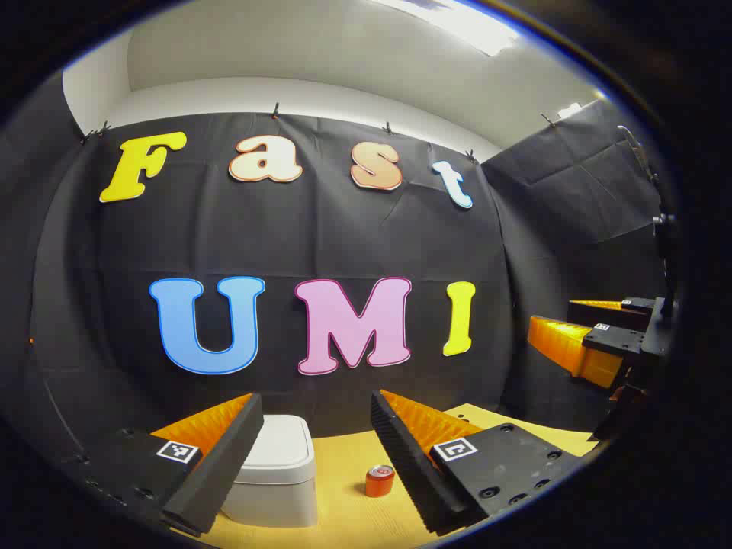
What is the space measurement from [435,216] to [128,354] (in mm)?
1145

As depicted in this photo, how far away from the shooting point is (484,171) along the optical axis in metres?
1.071

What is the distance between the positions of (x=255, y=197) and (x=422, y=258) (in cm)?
56.6

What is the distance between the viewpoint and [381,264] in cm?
73.9

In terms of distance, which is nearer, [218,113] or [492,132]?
[218,113]

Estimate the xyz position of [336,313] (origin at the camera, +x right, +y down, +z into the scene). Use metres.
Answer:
(-0.080, 0.122, 0.668)

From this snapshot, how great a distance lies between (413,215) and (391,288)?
0.307 m

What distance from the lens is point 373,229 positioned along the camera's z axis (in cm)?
75.2

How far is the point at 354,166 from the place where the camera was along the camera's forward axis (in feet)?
2.551

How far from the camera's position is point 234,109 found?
757mm

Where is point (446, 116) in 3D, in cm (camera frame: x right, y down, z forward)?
(93.3, -180.5, 190.6)

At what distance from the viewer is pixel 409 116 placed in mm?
1632

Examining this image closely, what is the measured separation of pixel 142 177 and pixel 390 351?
1.015 m

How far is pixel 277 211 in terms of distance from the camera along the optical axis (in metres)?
0.651

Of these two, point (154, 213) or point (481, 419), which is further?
point (481, 419)

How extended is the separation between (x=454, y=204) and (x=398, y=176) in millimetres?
256

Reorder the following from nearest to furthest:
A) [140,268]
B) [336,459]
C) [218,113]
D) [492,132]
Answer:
1. [140,268]
2. [336,459]
3. [218,113]
4. [492,132]

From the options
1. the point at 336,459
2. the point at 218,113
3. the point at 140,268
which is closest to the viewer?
the point at 140,268

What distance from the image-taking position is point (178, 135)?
0.526m

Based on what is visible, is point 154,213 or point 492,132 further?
point 492,132

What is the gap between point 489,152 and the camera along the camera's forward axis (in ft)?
6.293

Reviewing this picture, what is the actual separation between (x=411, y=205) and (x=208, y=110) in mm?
1052

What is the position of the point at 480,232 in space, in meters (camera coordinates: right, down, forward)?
(0.479, -0.194, 0.915)
